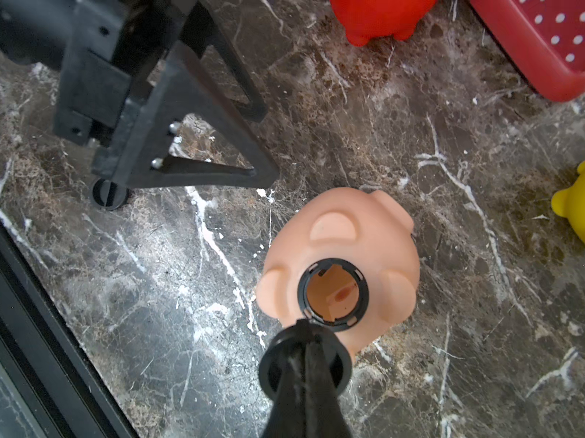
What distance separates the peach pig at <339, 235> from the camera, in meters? around 0.142 m
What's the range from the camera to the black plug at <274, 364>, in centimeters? around 9.2 cm
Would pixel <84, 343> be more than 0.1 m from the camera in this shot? yes
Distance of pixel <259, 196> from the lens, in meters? around 0.254 m
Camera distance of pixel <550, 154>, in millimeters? around 254 mm
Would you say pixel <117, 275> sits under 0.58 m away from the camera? yes
